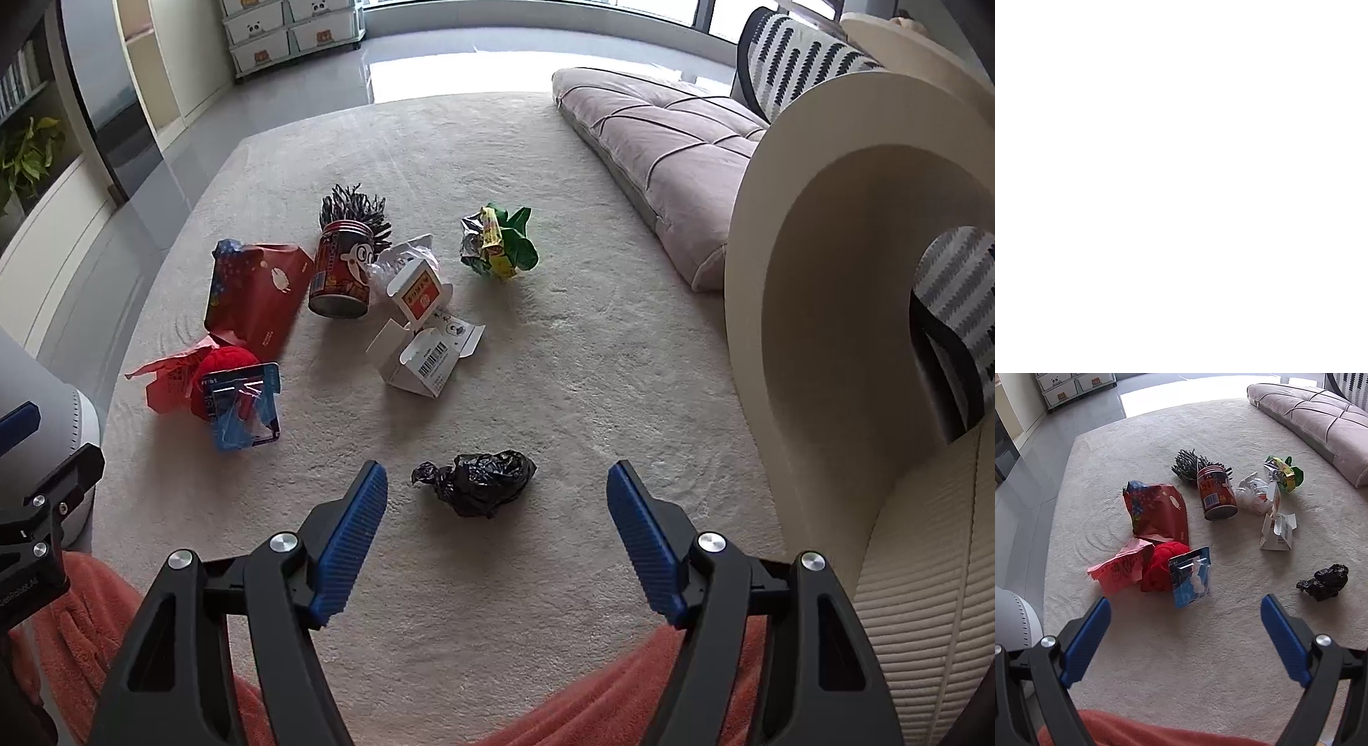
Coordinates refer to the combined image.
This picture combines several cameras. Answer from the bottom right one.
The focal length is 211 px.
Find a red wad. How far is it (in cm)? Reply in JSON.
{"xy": [1162, 566], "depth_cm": 28.2}
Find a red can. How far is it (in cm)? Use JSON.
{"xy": [1217, 492], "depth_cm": 35.7}
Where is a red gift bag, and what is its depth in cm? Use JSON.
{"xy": [1158, 510], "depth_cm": 36.7}
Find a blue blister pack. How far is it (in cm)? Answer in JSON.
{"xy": [1191, 576], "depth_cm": 29.7}
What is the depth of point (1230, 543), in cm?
37.3
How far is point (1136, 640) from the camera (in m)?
0.294
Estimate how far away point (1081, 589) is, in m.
0.354
